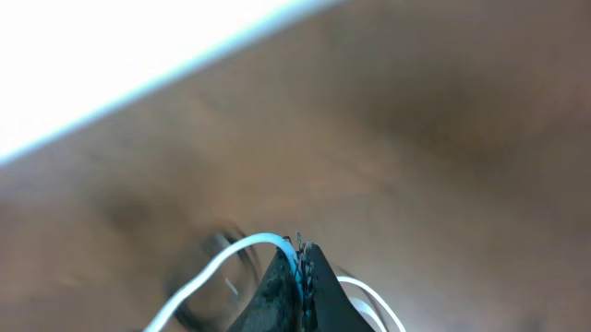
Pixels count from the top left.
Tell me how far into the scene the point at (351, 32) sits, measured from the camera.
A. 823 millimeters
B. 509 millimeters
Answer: B
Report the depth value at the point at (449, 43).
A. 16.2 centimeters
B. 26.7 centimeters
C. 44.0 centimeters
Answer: C
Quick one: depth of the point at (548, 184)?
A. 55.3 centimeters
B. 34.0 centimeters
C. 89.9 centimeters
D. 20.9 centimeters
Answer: B
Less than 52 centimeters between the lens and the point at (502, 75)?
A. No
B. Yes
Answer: B
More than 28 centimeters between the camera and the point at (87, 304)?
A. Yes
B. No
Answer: A
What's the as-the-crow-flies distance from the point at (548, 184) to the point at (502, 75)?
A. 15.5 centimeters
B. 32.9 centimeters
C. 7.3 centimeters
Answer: A
